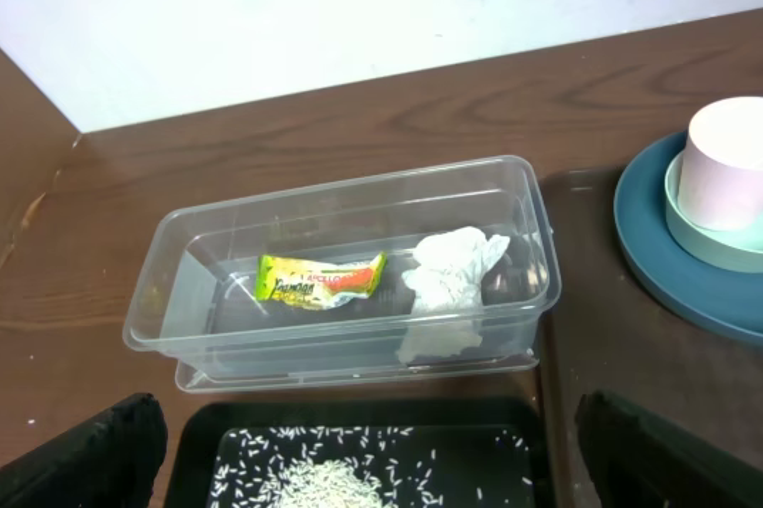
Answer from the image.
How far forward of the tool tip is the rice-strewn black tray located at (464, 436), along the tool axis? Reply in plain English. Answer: In the gripper's forward direction, the gap from the tips to the rice-strewn black tray measures 0.178 meters.
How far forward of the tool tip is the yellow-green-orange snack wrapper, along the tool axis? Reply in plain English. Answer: In the gripper's forward direction, the gap from the tips to the yellow-green-orange snack wrapper measures 0.298 meters.
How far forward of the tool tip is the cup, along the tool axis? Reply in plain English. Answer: In the gripper's forward direction, the gap from the tips to the cup measures 0.273 meters.
